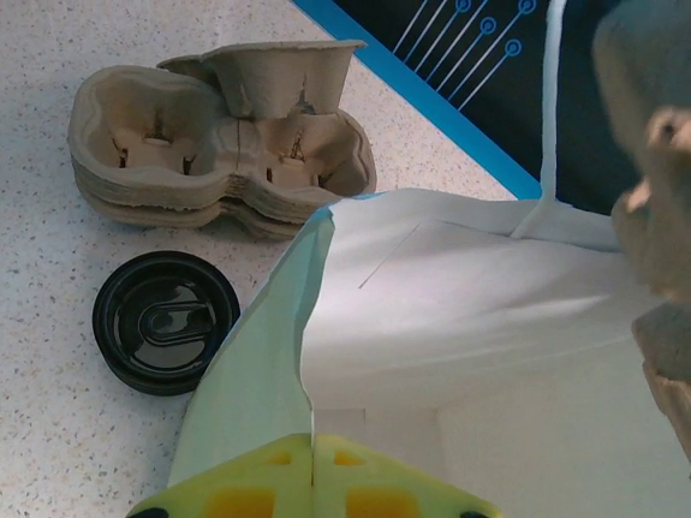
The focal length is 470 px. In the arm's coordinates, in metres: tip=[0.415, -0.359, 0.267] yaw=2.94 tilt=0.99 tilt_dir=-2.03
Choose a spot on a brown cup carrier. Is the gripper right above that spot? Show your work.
Brown cup carrier: pixel (236, 131)
Where the gripper would land: (175, 502)
Offset right in the picture ~ 0.001 m
Offset up in the picture ~ 0.235 m
Picture right, in the arm's axes = (cos(yaw), sin(yaw)) = (cos(2.94), sin(2.94)) = (-0.980, 0.200)
Picture up, in the arm's axes = (-sin(yaw), cos(yaw)) = (-0.200, -0.980)
Move = offset right * picture right + offset up * picture up = 0.001 * (-0.980, 0.200) + 0.235 * (-0.200, -0.980) = (-0.048, -0.230) m
New position = tip + move = (0.415, -0.359) + (-0.048, -0.230) = (0.367, -0.589) m
Distance to move = sqrt((-0.048)**2 + (-0.230)**2) = 0.235 m
Lined up (within 0.02 m)? 0.235 >= 0.02, so no
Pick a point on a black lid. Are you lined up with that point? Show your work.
Black lid: pixel (166, 309)
Where the gripper would land: (175, 502)
Offset right in the picture ~ -0.025 m
Offset up in the picture ~ 0.116 m
Picture right, in the arm's axes = (cos(yaw), sin(yaw)) = (cos(2.94), sin(2.94)) = (-0.980, 0.200)
Picture up, in the arm's axes = (-sin(yaw), cos(yaw)) = (-0.200, -0.980)
Move = offset right * picture right + offset up * picture up = -0.025 * (-0.980, 0.200) + 0.116 * (-0.200, -0.980) = (0.001, -0.119) m
New position = tip + move = (0.415, -0.359) + (0.001, -0.119) = (0.416, -0.478) m
Distance to move = sqrt(0.001**2 + (-0.119)**2) = 0.119 m
Lined up (within 0.02 m)? 0.119 >= 0.02, so no
